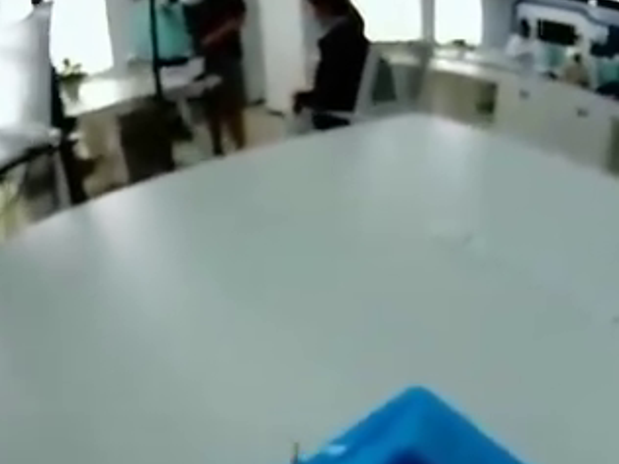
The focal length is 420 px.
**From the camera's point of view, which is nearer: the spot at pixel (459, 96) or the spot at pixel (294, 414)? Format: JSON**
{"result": "spot at pixel (294, 414)"}

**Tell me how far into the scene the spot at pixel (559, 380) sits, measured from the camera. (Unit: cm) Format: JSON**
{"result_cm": 27.7}

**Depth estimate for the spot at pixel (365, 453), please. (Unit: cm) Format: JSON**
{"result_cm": 20.2}

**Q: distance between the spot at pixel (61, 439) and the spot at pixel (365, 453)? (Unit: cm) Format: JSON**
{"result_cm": 21.6}

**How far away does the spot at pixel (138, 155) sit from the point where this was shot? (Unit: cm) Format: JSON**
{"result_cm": 232.2}

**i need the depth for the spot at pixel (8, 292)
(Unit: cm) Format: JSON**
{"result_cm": 39.9}

